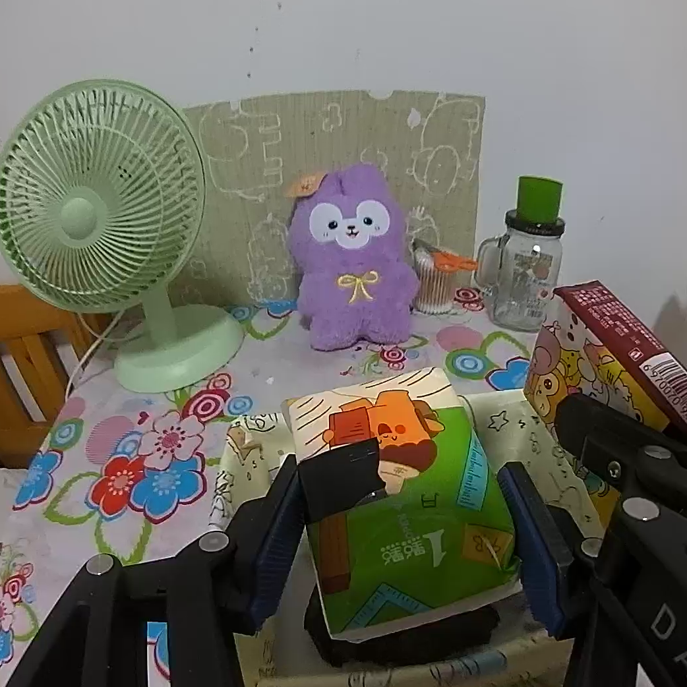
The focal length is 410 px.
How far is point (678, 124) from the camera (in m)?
0.50
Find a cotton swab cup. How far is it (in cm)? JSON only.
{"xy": [438, 283], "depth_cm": 50.6}
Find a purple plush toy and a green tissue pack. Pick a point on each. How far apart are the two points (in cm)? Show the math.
Purple plush toy: at (355, 266), depth ≈ 42.9 cm
Green tissue pack: at (418, 494), depth ≈ 9.8 cm
Offset across the image ≈ 14.5 cm
Depth offset = 42.9 - 9.8 = 33.1 cm
Total distance = √(offset across the image² + depth offset²) = √(14.5² + 33.1²) = 36.1 cm
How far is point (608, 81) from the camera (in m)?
0.45
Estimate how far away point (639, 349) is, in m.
0.10
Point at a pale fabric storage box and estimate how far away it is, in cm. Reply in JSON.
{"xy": [398, 678], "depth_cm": 11.0}
